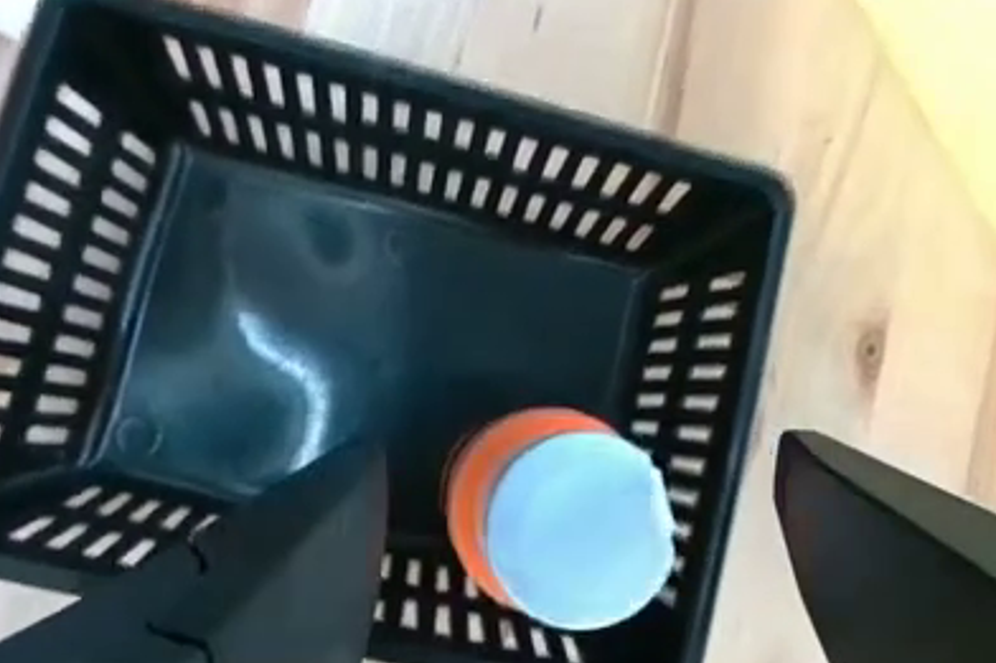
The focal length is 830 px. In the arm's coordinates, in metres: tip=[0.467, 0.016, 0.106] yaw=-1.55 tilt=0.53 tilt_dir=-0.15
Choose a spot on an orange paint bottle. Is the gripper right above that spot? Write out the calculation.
Orange paint bottle: pixel (562, 522)
Going straight down, the gripper lands at: (597, 480)
Error right in the picture ≈ -0.004 m
Error up in the picture ≈ -0.006 m
Picture right, in the arm's axes = (cos(yaw), sin(yaw)) = (cos(-1.55), sin(-1.55)) = (0.021, -1.000)
Picture up, in the arm's axes = (-sin(yaw), cos(yaw)) = (1.000, 0.021)
Move = error right × picture right + error up × picture up = -0.004 × (0.021, -1.000) + (-0.006) × (1.000, 0.021) = (-0.006, 0.004) m
New position = tip + move = (0.467, 0.016) + (-0.006, 0.004) = (0.461, 0.020) m
Distance to move = √((-0.006)² + 0.004²) = 0.007 m
Lined up (within 0.02 m)? 0.007 < 0.02, so yes
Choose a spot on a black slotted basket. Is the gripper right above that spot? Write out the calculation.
Black slotted basket: pixel (95, 217)
Going straight down, the gripper lands at: (597, 480)
Error right in the picture ≈ -0.099 m
Error up in the picture ≈ 0.056 m
Picture right, in the arm's axes = (cos(yaw), sin(yaw)) = (cos(-1.55), sin(-1.55)) = (0.021, -1.000)
Picture up, in the arm's axes = (-sin(yaw), cos(yaw)) = (1.000, 0.021)
Move = error right × picture right + error up × picture up = -0.099 × (0.021, -1.000) + 0.056 × (1.000, 0.021) = (0.054, 0.100) m
New position = tip + move = (0.467, 0.016) + (0.054, 0.100) = (0.521, 0.116) m
Distance to move = √(0.054² + 0.100²) = 0.114 m
Lined up (within 0.02 m)? 0.114 ≥ 0.02, so no
